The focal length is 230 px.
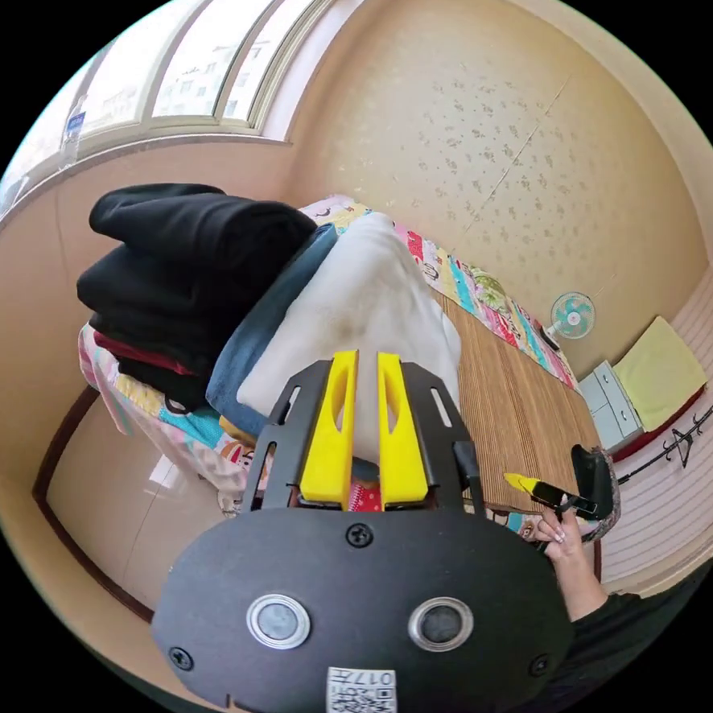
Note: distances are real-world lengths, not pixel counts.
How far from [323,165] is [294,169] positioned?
8.95 inches

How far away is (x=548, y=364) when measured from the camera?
1.16 meters

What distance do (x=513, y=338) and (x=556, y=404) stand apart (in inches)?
17.89

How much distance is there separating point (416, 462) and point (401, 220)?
183.0 cm

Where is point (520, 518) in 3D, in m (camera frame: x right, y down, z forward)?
(0.430, 0.434, 0.408)

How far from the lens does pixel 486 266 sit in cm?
154.2

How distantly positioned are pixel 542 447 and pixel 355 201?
1.89 metres

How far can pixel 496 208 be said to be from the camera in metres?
1.25

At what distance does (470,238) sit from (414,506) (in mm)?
1883

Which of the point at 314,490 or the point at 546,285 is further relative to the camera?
the point at 546,285

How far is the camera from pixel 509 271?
1498mm

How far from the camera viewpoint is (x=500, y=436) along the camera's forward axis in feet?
1.88

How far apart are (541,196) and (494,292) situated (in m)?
0.88

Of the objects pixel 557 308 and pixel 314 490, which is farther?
pixel 557 308

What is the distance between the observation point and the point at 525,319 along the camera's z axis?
4.841ft

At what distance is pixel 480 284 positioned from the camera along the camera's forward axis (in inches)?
55.40

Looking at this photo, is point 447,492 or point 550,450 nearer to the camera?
point 447,492

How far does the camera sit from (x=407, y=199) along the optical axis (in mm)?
1411

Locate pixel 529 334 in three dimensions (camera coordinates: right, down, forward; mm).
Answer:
(1238, -165, 1337)

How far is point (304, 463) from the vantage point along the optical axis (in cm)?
7.0

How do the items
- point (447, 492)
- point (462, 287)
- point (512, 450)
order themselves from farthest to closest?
point (462, 287) > point (512, 450) > point (447, 492)

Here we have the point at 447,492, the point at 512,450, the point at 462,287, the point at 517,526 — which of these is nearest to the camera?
the point at 447,492

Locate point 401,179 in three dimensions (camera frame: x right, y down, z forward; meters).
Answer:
(0.310, -1.278, 1.328)
